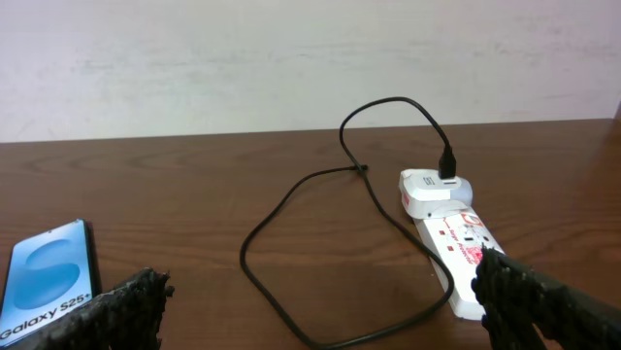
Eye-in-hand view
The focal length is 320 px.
**Consider the white adapter. Is the phone to its right or its left in the image?**
left

**Is the white adapter down or up from the phone, going by the image?**
up

**Is the gripper's fingertip position short of the white adapter after moving 0.13 metres forward?**
yes

